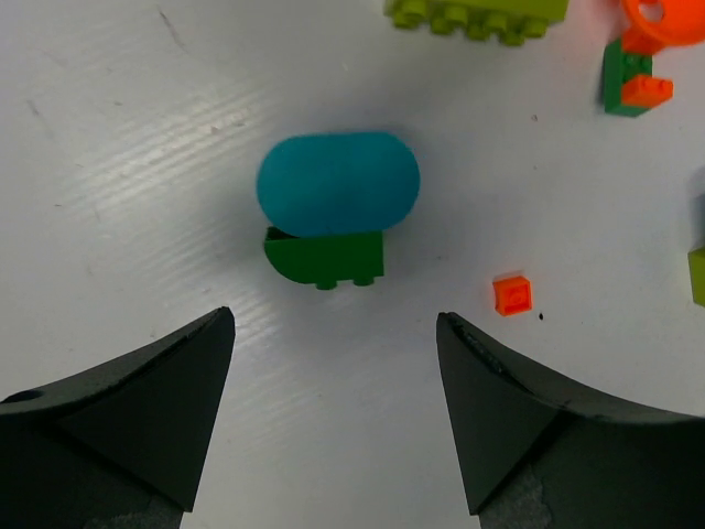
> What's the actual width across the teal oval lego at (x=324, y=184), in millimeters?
37 millimetres
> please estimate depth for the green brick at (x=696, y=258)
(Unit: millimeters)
227 millimetres
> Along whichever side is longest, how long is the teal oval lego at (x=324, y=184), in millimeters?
62 millimetres
